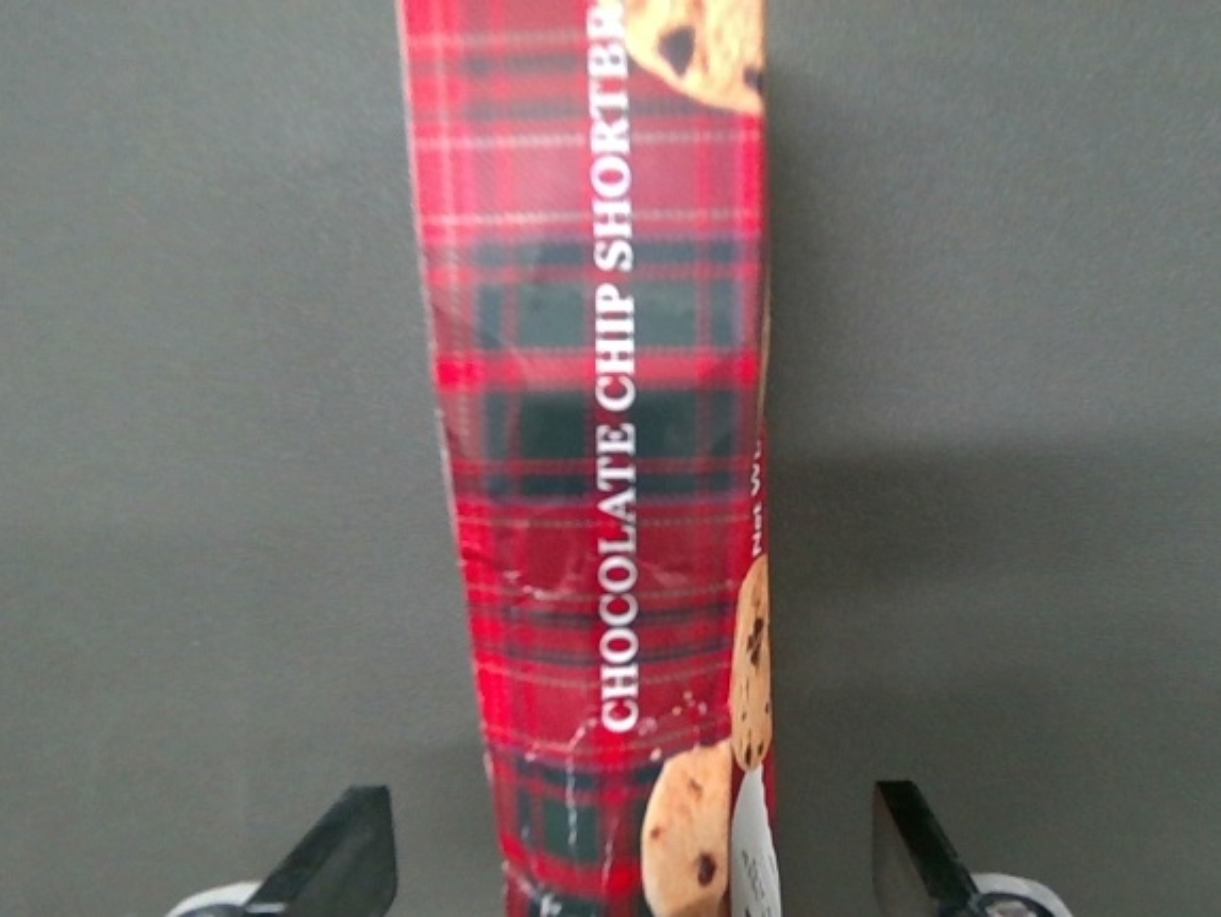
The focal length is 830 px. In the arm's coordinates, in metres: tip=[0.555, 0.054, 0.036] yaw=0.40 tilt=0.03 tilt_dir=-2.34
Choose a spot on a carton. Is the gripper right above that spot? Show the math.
Carton: at (626, 852)
Going straight down, the gripper lands at: (625, 786)
Offset right in the image ≈ 0.006 m
Offset up in the image ≈ 0.022 m (measured parallel to the ground, though from here the point appears below the landing spot)
Image right, in the arm's axes = (cos(yaw), sin(yaw)) = (cos(0.40), sin(0.40)) = (0.921, 0.389)
Image up, in the arm's axes = (-sin(yaw), cos(yaw)) = (-0.389, 0.921)
Move = offset right · image right + offset up · image up = 0.006 · (0.921, 0.389) + 0.022 · (-0.389, 0.921) = (-0.003, 0.023) m
Target = tip + move = (0.555, 0.054) + (-0.003, 0.023) = (0.552, 0.077) m
Length of the move = √((-0.003)² + 0.023²) = 0.023 m
Lined up (within 0.02 m)? 0.023 ≥ 0.02, so no
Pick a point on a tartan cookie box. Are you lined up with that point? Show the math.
Tartan cookie box: at (607, 530)
Going straight down, the gripper lands at: (625, 786)
Offset right in the image ≈ 0.005 m (measured parallel to the ground, though from here the point appears left of the landing spot)
Offset up in the image ≈ 0.062 m
Image right, in the arm's axes = (cos(yaw), sin(yaw)) = (cos(0.40), sin(0.40)) = (0.921, 0.389)
Image up, in the arm's axes = (-sin(yaw), cos(yaw)) = (-0.389, 0.921)
Move = offset right · image right + offset up · image up = 0.005 · (0.921, 0.389) + 0.062 · (-0.389, 0.921) = (-0.020, 0.059) m
Target = tip + move = (0.555, 0.054) + (-0.020, 0.059) = (0.535, 0.113) m
Length of the move = √((-0.020)² + 0.059²) = 0.062 m
Lined up (within 0.02 m)? 0.062 ≥ 0.02, so no
